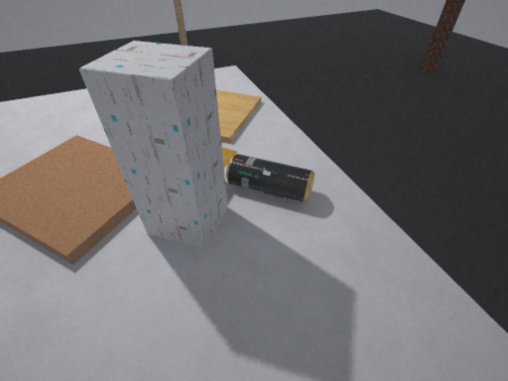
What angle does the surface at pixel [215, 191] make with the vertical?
~0 degrees.

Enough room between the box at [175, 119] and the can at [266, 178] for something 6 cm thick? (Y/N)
N.

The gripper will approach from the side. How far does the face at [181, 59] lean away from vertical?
~90 degrees.

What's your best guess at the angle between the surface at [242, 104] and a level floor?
~0 degrees.

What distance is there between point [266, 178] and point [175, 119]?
~20 cm.

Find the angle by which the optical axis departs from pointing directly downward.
~47 degrees.

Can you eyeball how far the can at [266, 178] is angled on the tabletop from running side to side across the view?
~21 degrees.

